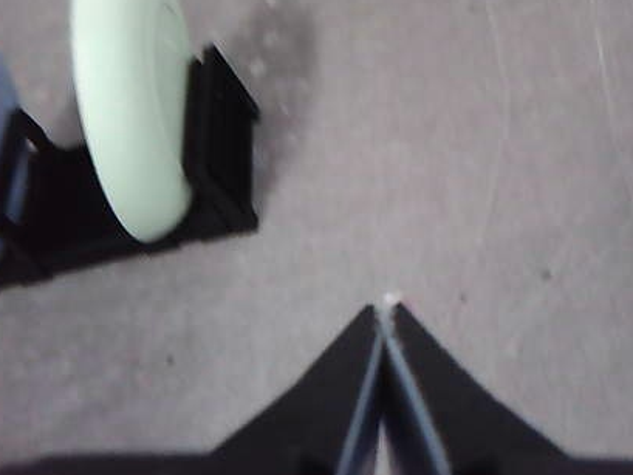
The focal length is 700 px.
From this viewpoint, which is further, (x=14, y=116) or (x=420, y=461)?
(x=14, y=116)

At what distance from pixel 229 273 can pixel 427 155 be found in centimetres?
16.1

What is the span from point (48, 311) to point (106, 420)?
4.22 inches

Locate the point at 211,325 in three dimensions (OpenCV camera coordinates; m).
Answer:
(-0.069, 0.058, 0.480)

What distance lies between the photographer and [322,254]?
476 millimetres

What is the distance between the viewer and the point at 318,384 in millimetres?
98

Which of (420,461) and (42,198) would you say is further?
(42,198)

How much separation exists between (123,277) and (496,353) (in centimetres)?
27.7

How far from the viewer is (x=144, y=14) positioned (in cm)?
40.5

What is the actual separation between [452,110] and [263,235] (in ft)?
0.535

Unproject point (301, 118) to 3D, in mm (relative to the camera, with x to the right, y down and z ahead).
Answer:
(-12, -93, 542)

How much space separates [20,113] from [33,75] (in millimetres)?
149

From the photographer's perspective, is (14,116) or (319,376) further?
(14,116)

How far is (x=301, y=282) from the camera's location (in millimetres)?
471

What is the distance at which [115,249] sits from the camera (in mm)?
527

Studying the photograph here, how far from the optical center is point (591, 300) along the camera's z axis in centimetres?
39.4

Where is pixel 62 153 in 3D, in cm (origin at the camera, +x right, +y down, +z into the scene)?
(-20.5, -6.9, 59.0)

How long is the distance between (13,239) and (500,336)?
34.4cm

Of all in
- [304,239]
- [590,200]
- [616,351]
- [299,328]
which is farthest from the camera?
[304,239]

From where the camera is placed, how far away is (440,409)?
90 millimetres

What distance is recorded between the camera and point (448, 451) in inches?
3.18

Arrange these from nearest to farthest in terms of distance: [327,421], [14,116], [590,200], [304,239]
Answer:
[327,421] → [590,200] → [304,239] → [14,116]

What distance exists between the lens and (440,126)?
0.491 metres
